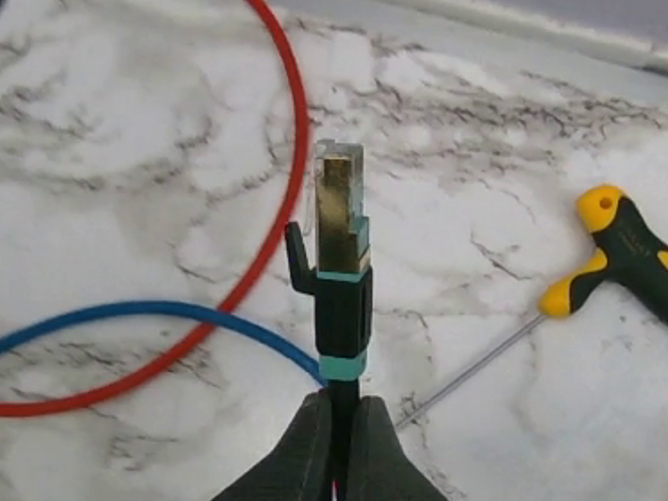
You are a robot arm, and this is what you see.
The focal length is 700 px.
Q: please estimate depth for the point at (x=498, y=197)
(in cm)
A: I'd say 29.6 centimeters.
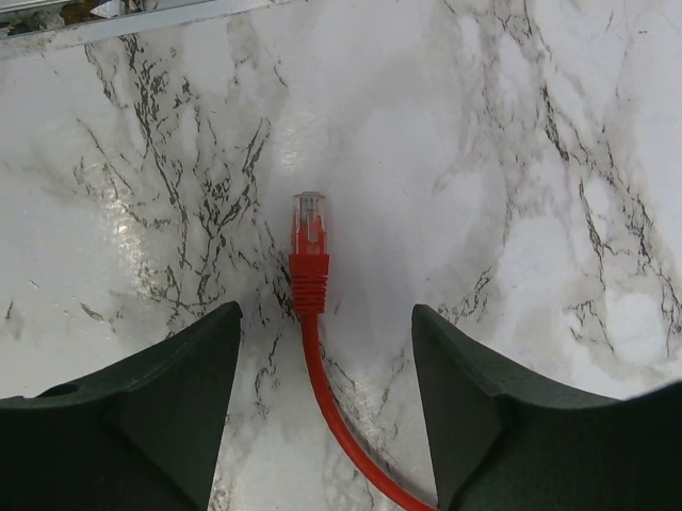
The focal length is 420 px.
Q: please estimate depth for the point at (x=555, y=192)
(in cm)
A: I'd say 16.7 centimeters.
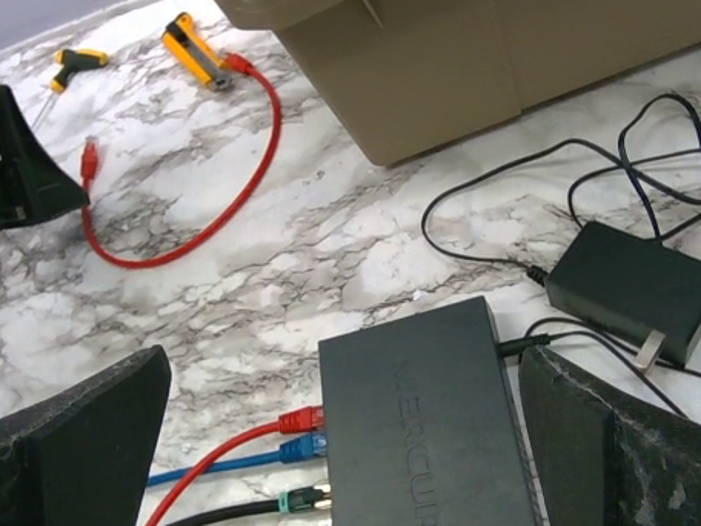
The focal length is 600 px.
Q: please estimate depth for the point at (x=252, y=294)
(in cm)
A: I'd say 42.5 centimeters.
